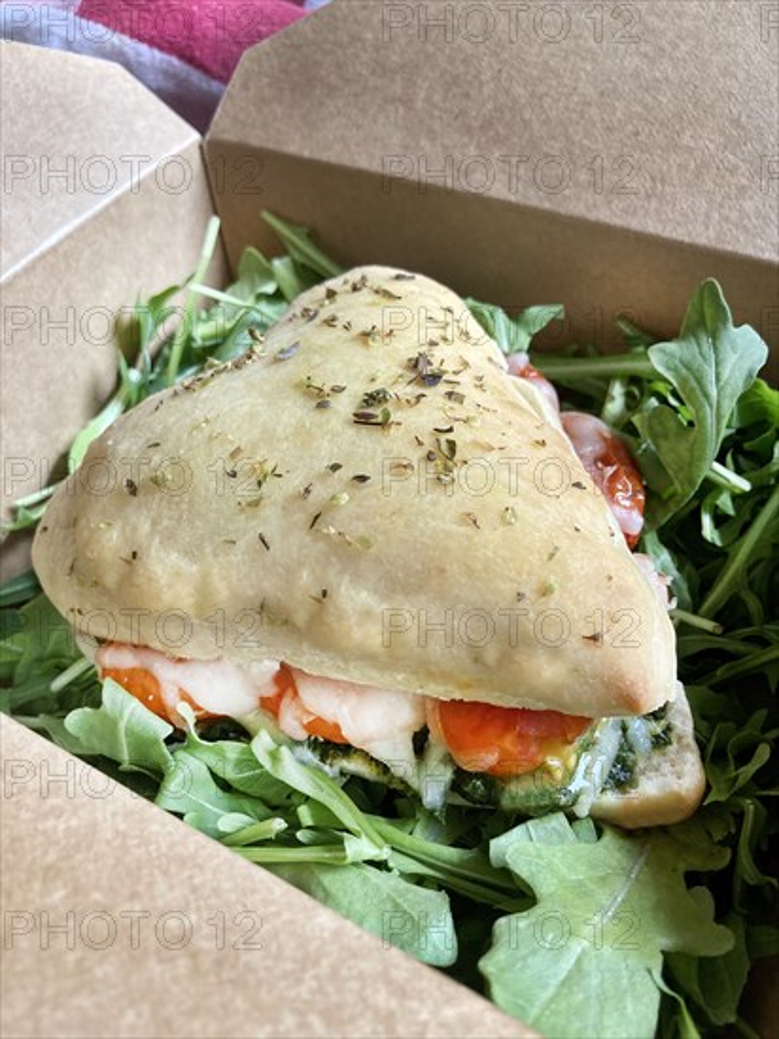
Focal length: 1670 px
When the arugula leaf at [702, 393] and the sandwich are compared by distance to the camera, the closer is the sandwich.
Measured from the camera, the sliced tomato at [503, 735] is 344 mm away.
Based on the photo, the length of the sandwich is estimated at 134 mm.
